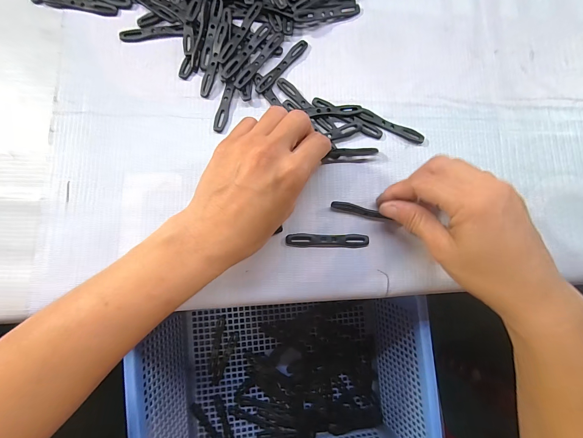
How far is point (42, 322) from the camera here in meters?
0.17

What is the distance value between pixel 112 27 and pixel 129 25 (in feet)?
0.05

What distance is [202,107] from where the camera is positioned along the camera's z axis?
0.835 feet

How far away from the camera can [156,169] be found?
0.796 ft

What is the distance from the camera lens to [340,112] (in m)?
0.25

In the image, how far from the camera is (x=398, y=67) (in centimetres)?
26.9

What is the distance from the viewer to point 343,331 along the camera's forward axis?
39.1cm

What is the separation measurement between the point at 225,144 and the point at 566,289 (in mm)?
234

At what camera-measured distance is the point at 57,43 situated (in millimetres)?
254

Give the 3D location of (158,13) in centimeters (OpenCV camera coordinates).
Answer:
(-12.0, -18.5, 25.8)

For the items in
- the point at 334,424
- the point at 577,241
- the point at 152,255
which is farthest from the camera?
the point at 334,424

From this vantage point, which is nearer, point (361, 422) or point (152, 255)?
point (152, 255)

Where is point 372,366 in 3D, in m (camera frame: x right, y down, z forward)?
(0.110, 0.200, 0.390)

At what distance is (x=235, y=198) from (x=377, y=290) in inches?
5.62

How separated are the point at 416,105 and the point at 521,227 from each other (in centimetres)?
14.6

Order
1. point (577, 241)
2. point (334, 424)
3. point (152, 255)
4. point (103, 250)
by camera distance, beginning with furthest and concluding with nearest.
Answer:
point (334, 424) > point (577, 241) > point (103, 250) > point (152, 255)

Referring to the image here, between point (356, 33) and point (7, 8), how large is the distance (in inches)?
12.29

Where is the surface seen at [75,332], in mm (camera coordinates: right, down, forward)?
(-123, 65, 163)

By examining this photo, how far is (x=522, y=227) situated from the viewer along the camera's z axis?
0.570 ft

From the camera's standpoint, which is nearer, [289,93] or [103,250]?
[103,250]

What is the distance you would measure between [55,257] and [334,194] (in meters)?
0.23

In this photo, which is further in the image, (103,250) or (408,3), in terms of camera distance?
(408,3)

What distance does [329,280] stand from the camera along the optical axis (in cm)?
24.2
